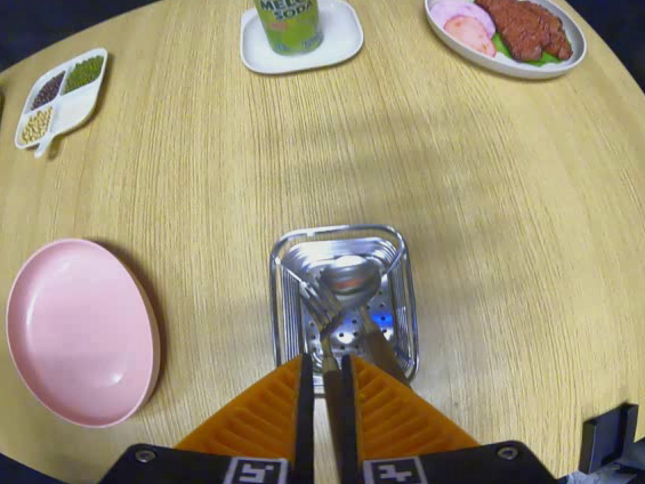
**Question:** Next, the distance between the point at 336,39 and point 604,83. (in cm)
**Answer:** 32.2

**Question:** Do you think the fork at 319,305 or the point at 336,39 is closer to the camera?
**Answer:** fork

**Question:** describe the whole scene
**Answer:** A gripper with orange fingers reaches over a light wood-grain table, above a metal basket holding a fork and a spoon. A pink oval dish sits to the left, and a divided white dish with small beans or grains is at the upper left. Along the far side there's a green soda can on a white tray and a plate of what looks like meat with pink slices.

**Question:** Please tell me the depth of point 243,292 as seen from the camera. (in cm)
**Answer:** 30.2

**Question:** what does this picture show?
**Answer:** A gripper over a wooden table with a metal basket of cutlery, a pink dish, a green soda can and some plates of food.

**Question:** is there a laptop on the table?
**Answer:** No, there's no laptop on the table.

